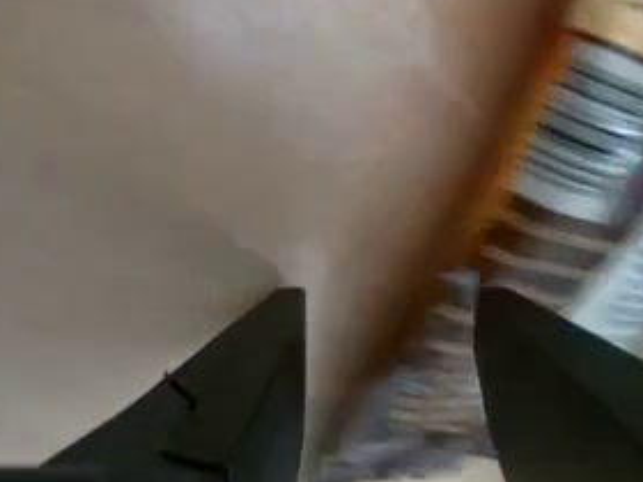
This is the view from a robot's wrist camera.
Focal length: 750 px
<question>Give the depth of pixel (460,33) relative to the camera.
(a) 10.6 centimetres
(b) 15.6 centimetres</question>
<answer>(a)</answer>
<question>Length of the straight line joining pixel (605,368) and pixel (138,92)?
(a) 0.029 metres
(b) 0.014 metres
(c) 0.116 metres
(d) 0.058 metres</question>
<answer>(d)</answer>
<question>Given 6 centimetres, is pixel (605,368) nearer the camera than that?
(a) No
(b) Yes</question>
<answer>(a)</answer>
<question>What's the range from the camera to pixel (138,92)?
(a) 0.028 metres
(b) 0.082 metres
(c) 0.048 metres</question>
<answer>(b)</answer>
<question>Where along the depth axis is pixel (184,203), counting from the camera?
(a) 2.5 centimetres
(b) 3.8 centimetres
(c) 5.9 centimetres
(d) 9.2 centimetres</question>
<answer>(d)</answer>
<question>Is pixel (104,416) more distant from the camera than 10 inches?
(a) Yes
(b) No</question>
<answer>(b)</answer>
